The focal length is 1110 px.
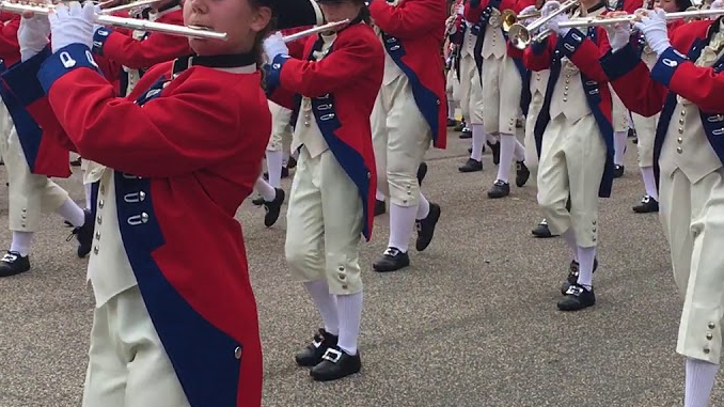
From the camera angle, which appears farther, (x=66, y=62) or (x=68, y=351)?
(x=68, y=351)

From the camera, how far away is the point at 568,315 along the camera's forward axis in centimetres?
654

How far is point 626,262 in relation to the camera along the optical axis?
25.7 feet

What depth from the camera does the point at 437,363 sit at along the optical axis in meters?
5.68

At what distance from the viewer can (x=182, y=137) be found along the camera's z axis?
2.79 meters

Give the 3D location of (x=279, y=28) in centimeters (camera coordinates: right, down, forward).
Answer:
(-23, -50, 315)

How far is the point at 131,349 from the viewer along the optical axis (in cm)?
292

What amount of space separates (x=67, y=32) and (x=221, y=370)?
979 millimetres

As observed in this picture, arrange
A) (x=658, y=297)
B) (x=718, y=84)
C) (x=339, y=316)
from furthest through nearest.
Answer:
(x=658, y=297)
(x=339, y=316)
(x=718, y=84)

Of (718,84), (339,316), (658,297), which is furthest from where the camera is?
(658,297)

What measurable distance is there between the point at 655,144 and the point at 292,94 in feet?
6.77

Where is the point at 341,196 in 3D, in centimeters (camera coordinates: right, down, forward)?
(-11, -4, 572)

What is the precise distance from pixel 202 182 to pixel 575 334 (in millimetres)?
3676

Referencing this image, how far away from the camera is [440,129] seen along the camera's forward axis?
7.96 meters

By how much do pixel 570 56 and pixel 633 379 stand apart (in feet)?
6.61

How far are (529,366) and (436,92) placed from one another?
276cm

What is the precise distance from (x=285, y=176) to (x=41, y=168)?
457cm

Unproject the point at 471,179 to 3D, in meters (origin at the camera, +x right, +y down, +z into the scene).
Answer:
(1.13, -0.24, 11.44)

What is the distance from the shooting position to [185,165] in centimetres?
282

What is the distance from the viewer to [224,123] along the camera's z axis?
285 centimetres

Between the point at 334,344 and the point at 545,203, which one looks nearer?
the point at 334,344

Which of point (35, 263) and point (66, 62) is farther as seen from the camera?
point (35, 263)

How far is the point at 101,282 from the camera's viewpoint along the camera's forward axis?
297 centimetres
